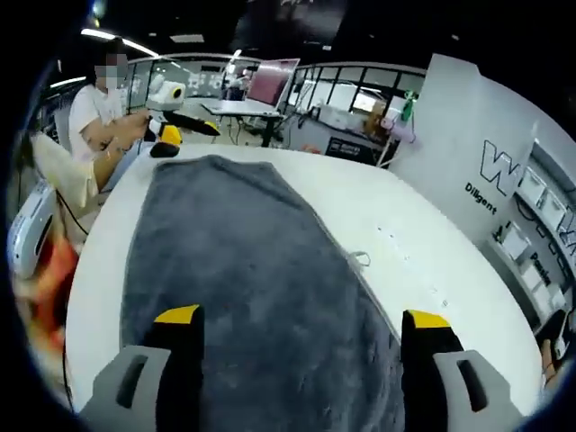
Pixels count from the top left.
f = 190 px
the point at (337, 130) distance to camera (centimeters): 199.2
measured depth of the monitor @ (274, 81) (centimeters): 61.1
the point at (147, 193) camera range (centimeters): 27.9
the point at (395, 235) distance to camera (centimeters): 42.0
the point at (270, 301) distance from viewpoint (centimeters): 19.8
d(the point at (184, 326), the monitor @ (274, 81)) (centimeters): 83.3
